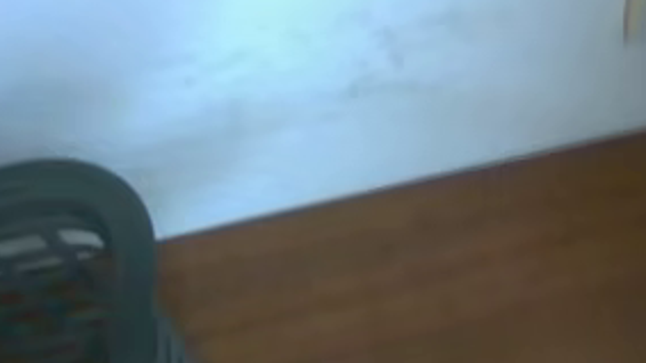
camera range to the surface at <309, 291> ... 0.667 meters
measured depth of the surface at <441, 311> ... 0.625 meters
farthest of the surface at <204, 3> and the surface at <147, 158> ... The surface at <147, 158>
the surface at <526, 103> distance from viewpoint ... 0.636 meters
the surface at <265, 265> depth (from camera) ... 0.692 meters
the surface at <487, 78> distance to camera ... 0.604 meters
